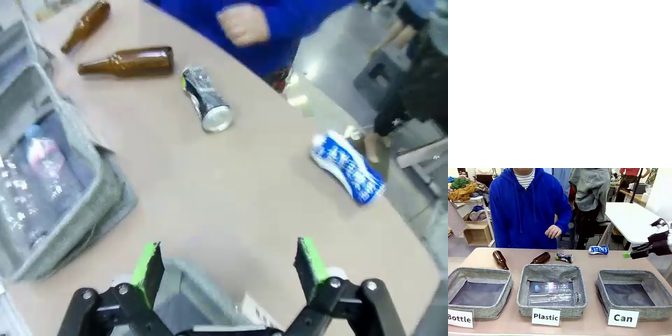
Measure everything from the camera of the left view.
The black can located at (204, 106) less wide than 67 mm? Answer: yes
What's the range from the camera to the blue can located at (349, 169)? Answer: about 353 mm
